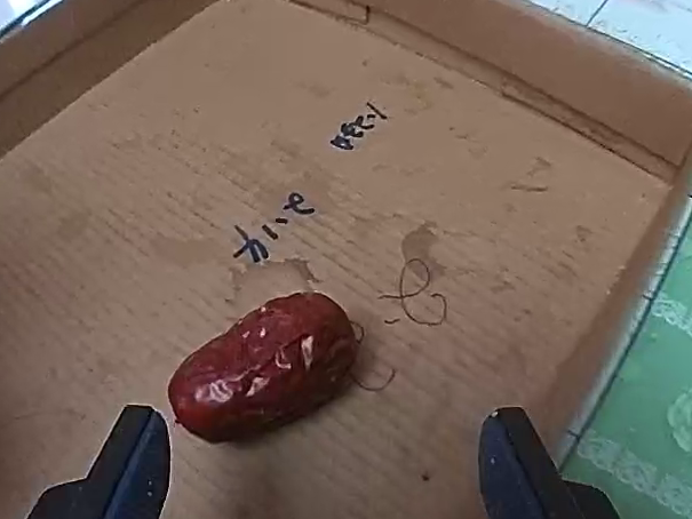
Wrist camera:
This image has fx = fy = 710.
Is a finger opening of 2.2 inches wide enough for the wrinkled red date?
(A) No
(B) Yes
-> (B) Yes
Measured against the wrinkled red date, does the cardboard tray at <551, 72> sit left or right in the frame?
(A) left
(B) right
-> (B) right
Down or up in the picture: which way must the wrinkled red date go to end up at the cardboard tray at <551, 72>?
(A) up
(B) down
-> (A) up
